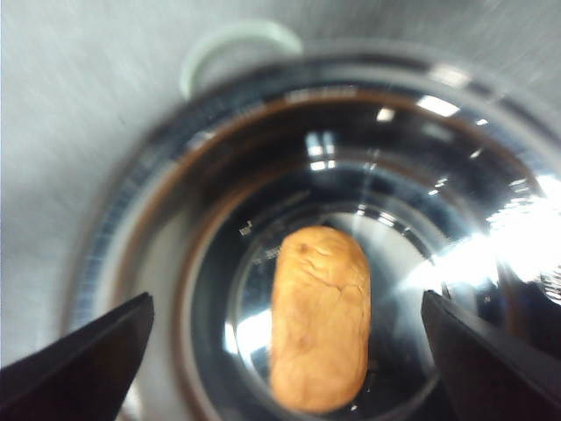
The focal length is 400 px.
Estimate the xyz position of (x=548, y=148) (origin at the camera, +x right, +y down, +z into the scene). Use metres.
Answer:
(0.103, -0.024, 0.158)

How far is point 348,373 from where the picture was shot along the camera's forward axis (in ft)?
0.597

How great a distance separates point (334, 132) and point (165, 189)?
9.5 cm

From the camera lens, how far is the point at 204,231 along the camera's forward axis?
0.777 feet

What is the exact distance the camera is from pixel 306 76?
0.186 meters

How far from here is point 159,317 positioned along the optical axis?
21.6 cm

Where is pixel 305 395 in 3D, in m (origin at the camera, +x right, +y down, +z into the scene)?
(0.008, 0.085, 0.181)

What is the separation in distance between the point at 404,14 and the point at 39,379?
361 millimetres

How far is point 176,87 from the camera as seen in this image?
13.70 inches

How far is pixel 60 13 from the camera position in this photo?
38.9 cm

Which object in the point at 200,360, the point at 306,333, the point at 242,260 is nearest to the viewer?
the point at 306,333

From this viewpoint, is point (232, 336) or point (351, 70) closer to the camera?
point (351, 70)

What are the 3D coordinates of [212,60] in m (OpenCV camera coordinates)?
(-0.037, -0.072, 0.194)

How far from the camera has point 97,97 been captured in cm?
35.6

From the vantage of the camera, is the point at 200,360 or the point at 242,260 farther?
the point at 242,260

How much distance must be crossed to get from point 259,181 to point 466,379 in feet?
0.544

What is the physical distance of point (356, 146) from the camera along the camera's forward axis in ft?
0.745

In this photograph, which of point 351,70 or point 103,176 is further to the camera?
point 103,176

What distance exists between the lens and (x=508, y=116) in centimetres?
16.2

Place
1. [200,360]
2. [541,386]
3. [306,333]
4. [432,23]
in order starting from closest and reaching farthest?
[541,386], [306,333], [200,360], [432,23]

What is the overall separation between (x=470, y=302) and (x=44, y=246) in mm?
317

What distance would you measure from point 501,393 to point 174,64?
0.350 m

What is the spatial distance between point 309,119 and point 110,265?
0.122 m
